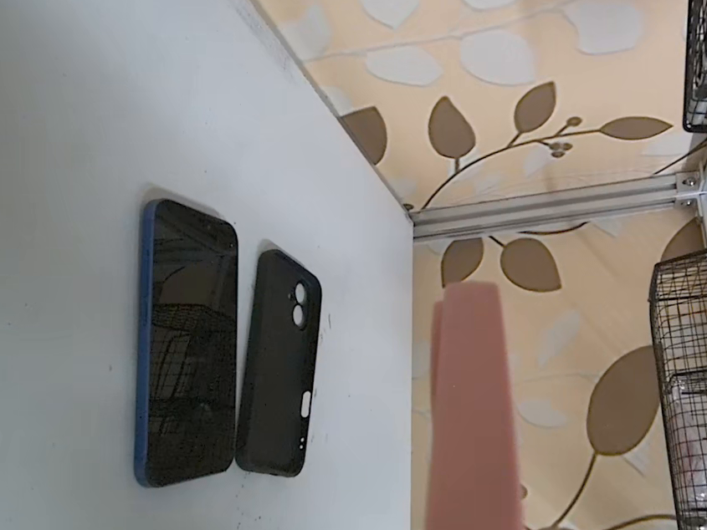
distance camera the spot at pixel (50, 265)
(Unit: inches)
About 11.4 in.
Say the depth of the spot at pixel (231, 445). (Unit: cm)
About 37.2 cm.
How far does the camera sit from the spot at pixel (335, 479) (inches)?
About 19.7 in.
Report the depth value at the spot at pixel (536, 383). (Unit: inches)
About 27.8 in.
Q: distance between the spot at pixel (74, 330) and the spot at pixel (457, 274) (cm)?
About 58.7 cm.
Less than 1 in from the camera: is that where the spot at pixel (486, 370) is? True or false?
False.
